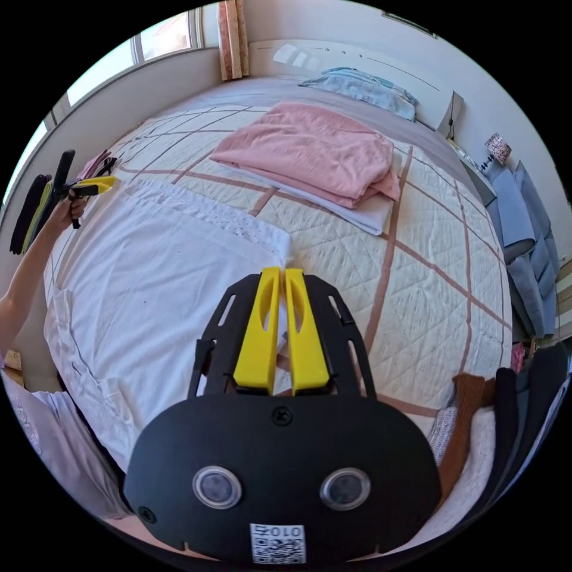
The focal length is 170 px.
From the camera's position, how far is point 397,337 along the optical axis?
0.164 metres

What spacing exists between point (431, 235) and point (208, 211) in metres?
0.358

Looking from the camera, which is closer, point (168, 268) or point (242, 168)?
point (168, 268)

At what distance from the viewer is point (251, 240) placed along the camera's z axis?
7.55 inches

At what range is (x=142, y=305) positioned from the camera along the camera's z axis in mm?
164

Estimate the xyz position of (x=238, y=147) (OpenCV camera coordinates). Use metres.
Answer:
(-0.077, -0.232, 0.202)

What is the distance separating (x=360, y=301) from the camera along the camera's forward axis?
17.5cm

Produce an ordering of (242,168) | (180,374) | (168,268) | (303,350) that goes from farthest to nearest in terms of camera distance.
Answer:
(242,168) > (168,268) > (180,374) > (303,350)

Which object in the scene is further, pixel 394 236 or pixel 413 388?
pixel 394 236

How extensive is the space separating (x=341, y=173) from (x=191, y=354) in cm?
27.9

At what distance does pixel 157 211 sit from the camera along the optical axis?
207 millimetres

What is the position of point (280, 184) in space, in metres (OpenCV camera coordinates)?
(-0.008, -0.156, 0.213)

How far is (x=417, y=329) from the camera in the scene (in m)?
0.166

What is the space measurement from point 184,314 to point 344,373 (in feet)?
0.561

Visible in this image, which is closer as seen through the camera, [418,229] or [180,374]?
[180,374]

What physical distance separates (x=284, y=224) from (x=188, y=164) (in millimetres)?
265

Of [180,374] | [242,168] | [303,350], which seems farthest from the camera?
[242,168]

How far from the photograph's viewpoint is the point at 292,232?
198 mm

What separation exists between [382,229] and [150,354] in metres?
0.326

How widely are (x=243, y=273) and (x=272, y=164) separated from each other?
0.514 feet

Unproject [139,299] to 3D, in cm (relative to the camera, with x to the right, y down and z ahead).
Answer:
(-18.9, 0.9, 16.6)

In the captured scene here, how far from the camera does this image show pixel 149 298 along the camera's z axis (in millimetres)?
167

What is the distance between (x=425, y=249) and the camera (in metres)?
0.200
